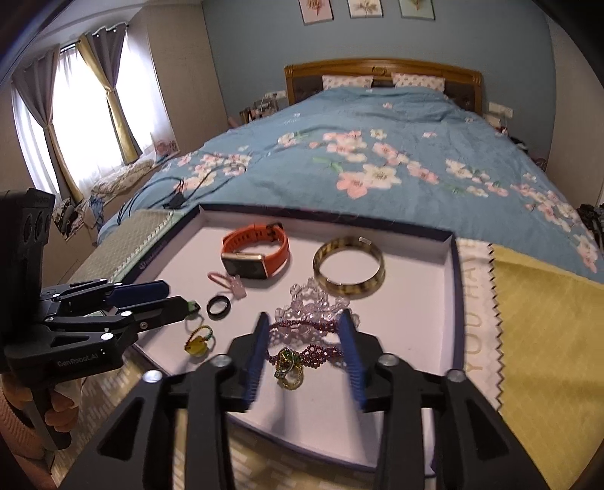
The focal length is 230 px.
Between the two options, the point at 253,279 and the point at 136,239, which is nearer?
the point at 253,279

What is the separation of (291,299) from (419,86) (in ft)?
6.24

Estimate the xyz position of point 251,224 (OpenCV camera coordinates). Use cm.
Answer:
(-6.0, -4.1, 25.9)

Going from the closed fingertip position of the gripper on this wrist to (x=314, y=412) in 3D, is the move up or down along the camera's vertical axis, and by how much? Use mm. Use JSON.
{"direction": "down", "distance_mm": 57}

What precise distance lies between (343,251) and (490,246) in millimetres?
156

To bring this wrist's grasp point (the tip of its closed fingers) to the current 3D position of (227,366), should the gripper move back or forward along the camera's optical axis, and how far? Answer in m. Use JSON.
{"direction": "back", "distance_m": 0.057}

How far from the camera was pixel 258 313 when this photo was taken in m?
0.18

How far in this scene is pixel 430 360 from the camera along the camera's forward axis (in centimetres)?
13.1

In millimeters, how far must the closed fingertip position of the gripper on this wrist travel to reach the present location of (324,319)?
29

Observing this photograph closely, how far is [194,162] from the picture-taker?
87.5 cm

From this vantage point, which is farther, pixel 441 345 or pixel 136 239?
pixel 136 239

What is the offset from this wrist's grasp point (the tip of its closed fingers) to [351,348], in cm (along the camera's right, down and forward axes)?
(1.9, -0.1, -4.0)

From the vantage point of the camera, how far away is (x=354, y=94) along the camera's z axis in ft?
4.54

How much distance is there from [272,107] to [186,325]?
2.55 m

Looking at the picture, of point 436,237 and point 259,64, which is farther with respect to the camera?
point 259,64

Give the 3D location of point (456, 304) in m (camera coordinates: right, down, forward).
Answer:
(0.108, 0.031, 0.136)

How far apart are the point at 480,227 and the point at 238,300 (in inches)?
15.82

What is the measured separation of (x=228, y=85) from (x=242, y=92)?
231 millimetres

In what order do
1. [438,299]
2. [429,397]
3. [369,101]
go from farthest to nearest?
[369,101], [438,299], [429,397]

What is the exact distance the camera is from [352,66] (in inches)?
56.94

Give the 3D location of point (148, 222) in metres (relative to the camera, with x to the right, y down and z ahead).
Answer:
(-0.276, -0.069, 0.342)

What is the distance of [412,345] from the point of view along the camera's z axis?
14.2 cm

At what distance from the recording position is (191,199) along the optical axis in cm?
62.1

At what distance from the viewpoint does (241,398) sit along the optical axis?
62 millimetres

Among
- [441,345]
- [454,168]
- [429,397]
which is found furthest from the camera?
[454,168]

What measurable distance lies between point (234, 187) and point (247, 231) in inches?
12.03

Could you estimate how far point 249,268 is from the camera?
0.652ft
